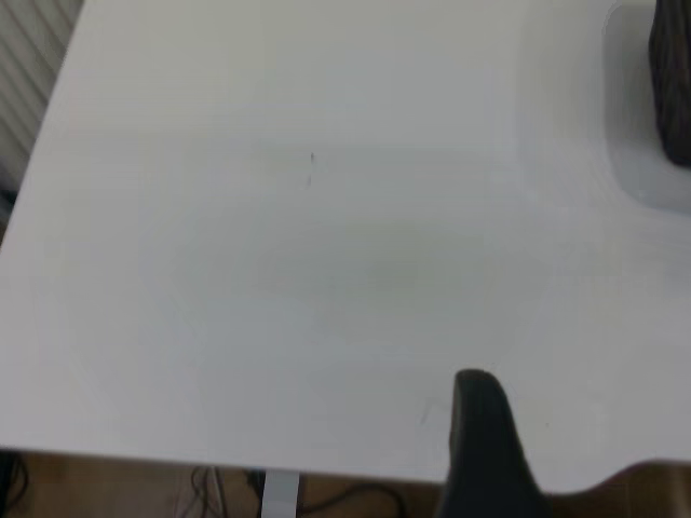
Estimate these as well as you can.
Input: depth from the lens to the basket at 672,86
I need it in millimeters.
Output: That's 467 millimetres.
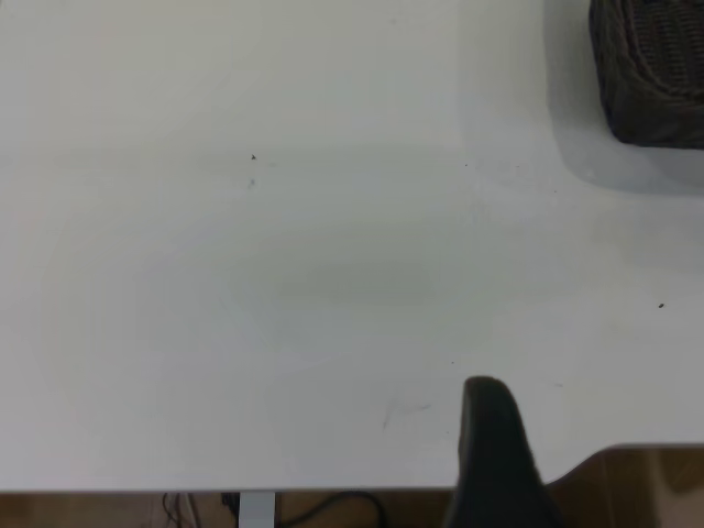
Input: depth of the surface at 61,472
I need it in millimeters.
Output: That's 409 millimetres.
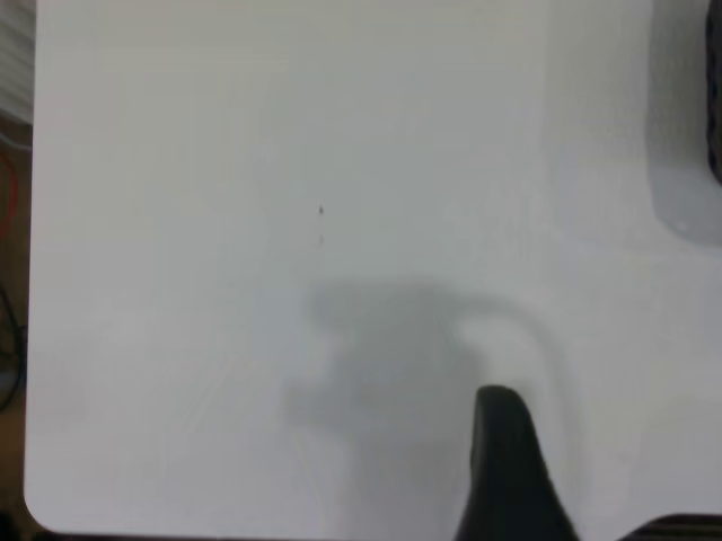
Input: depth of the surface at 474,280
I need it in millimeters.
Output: That's 478 millimetres.
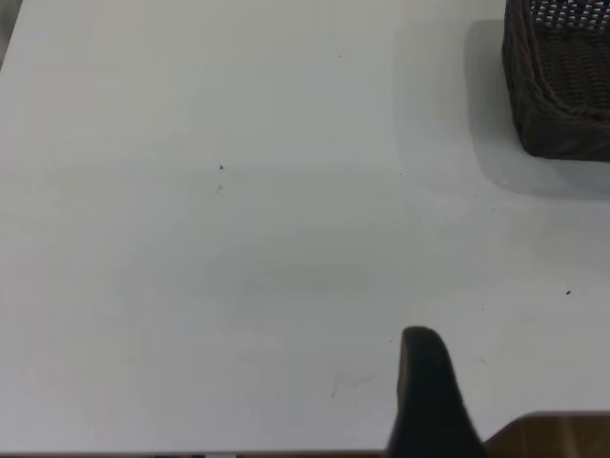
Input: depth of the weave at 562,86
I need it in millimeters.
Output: That's 532 millimetres.
